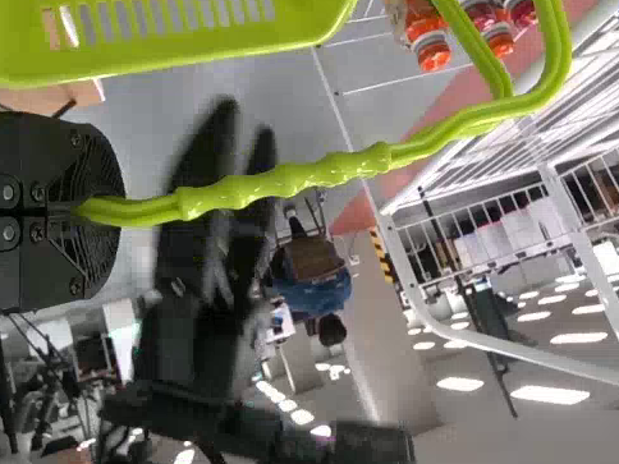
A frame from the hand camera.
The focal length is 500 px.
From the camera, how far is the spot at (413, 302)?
Approximately 61.3 cm.
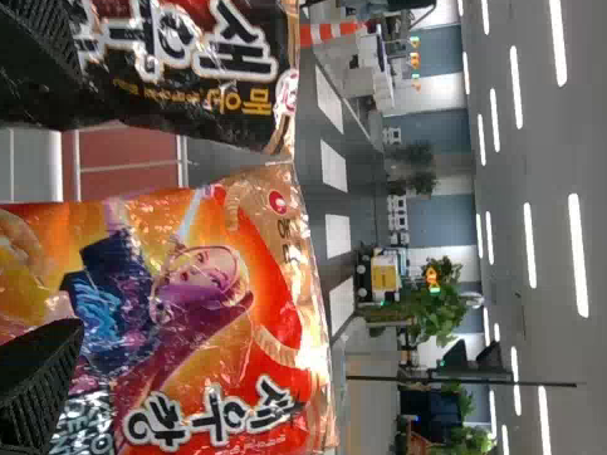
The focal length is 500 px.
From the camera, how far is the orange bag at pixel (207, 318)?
Approximately 24.9 cm.
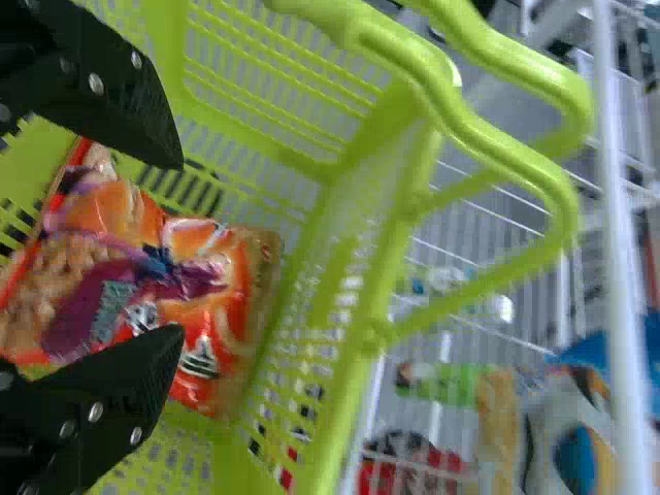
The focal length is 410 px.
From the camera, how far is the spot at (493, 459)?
Approximately 38.4 cm.
